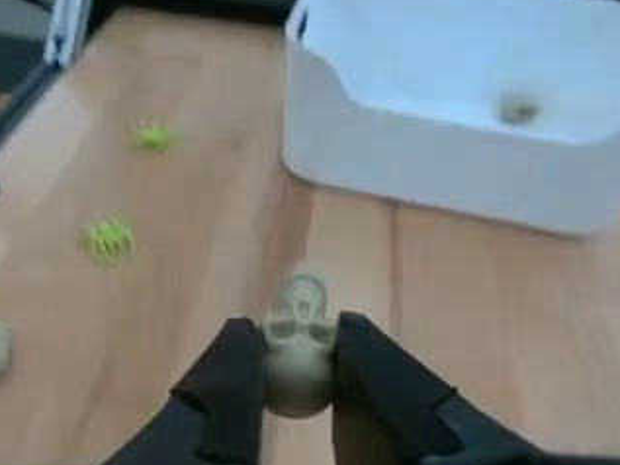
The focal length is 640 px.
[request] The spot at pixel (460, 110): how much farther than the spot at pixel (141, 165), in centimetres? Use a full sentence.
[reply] The distance from the camera to the spot at pixel (460, 110) exceeds that to the spot at pixel (141, 165) by 8.3 centimetres.
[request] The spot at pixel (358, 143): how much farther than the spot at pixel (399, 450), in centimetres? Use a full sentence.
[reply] The distance from the camera to the spot at pixel (358, 143) exceeds that to the spot at pixel (399, 450) by 26.9 centimetres.
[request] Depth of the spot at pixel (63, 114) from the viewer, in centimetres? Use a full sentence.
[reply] The spot at pixel (63, 114) lies at roughly 38.4 centimetres from the camera.
